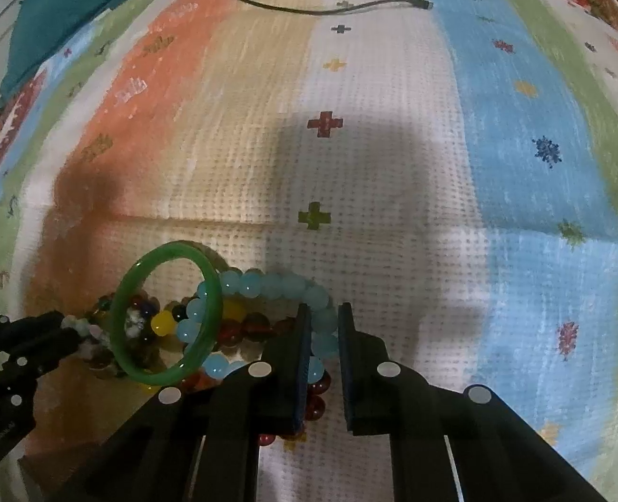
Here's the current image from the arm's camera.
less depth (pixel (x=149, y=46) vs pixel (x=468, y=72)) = pixel (x=468, y=72)
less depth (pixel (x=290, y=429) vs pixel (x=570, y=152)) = pixel (x=290, y=429)
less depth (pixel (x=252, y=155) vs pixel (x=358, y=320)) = pixel (x=358, y=320)
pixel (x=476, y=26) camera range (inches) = 6.9
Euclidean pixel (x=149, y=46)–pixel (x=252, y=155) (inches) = 8.9
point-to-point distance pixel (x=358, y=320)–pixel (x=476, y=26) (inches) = 10.8
